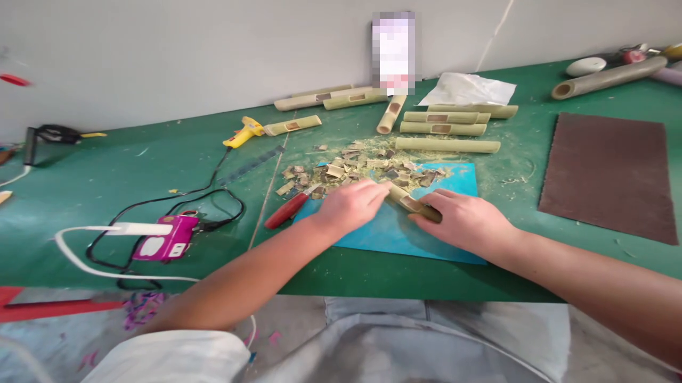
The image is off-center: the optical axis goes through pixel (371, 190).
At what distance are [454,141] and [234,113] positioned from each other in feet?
2.088

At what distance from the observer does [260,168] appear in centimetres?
39.2

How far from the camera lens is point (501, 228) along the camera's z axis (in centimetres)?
18.8

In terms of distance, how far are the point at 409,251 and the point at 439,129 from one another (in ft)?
1.015

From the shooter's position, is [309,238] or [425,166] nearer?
[309,238]

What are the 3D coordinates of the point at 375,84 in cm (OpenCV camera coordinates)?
(0.9, -31.7, 39.1)

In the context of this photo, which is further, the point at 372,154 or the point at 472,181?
the point at 372,154

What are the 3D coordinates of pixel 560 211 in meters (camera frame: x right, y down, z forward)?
(0.268, 0.038, 0.246)

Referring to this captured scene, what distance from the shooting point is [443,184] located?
29.4 cm

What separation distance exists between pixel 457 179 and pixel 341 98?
38.2 centimetres

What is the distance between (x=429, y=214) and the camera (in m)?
0.244

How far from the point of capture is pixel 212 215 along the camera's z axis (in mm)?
353

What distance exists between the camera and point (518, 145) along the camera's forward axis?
1.027ft

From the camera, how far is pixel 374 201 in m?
0.244

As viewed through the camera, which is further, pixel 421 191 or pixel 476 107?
pixel 476 107

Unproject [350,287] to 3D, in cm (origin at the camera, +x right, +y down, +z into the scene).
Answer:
(-2.9, 18.1, 24.4)

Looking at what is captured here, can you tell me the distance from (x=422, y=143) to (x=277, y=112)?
1.449 ft

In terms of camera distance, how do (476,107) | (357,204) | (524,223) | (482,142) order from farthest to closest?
1. (476,107)
2. (482,142)
3. (524,223)
4. (357,204)

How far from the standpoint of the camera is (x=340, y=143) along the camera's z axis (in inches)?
15.36

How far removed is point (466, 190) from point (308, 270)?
11.58 inches

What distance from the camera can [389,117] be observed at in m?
0.371

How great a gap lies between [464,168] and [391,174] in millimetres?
127

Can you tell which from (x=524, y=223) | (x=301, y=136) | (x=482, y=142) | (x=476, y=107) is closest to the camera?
(x=524, y=223)
